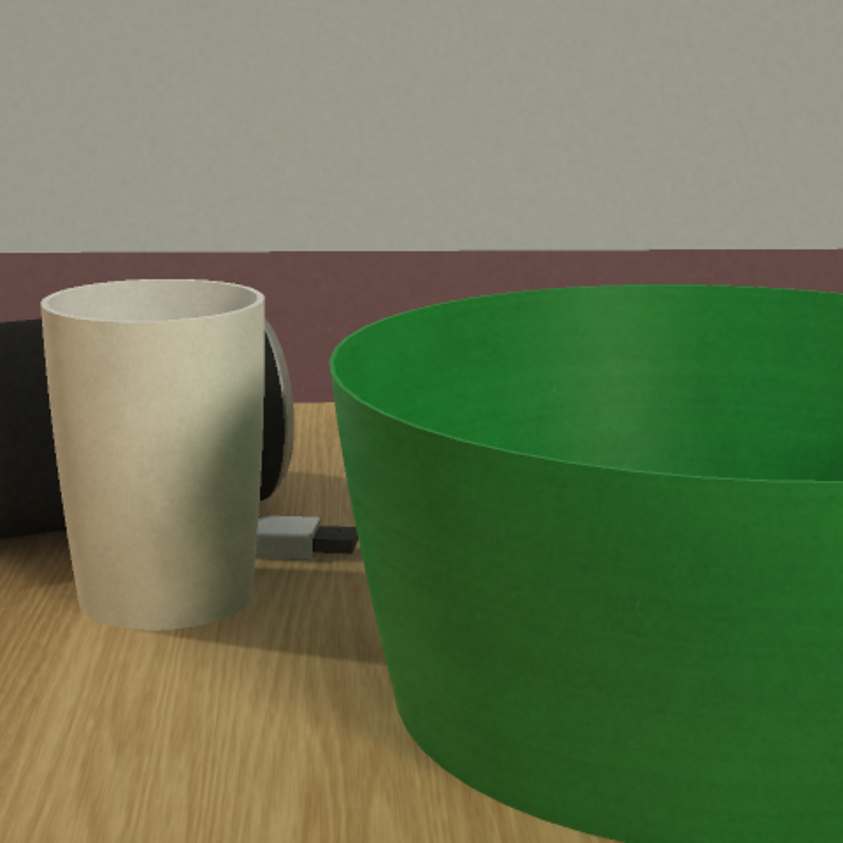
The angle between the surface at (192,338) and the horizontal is 89 deg.
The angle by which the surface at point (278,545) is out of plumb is 1 deg.
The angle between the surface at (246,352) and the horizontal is 89 deg.
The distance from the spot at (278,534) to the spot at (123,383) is 9.0 centimetres.
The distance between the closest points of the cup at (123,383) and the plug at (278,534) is 1.2 centimetres.
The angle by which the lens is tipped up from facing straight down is 74 deg.
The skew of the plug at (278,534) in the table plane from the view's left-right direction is 6 deg.
